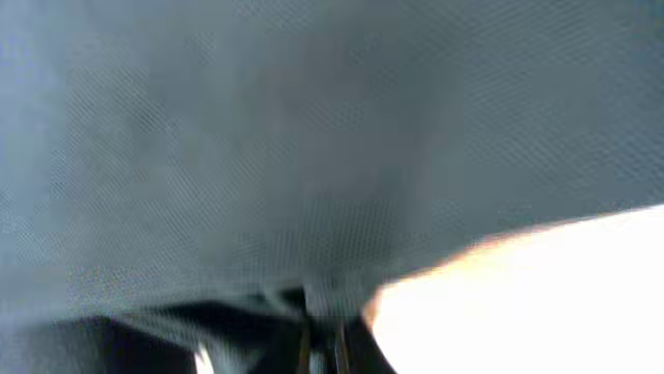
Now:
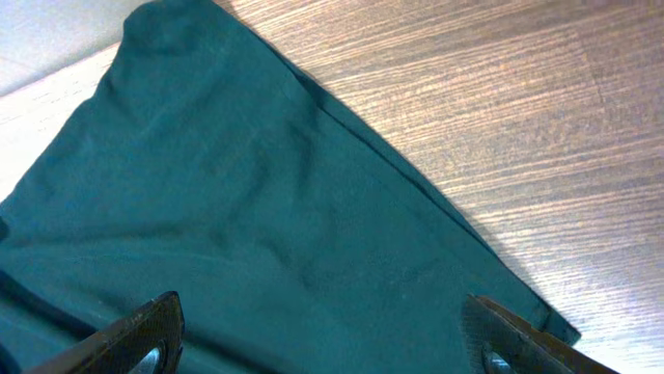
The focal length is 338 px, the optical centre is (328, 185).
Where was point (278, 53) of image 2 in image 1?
out of view
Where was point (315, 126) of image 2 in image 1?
out of view
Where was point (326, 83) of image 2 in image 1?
out of view
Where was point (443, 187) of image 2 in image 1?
out of view
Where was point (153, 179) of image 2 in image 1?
out of view
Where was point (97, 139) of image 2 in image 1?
out of view
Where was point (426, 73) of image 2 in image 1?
out of view
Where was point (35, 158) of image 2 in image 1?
out of view
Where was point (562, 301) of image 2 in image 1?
out of view
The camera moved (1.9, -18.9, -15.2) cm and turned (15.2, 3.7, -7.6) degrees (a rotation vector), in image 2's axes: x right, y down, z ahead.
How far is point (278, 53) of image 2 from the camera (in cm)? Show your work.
Match in image 1: out of view, so can't triangulate
Depth ~ 29.1 cm
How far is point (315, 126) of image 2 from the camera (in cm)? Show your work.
Match in image 1: out of view, so can't triangulate
Depth ~ 27.5 cm
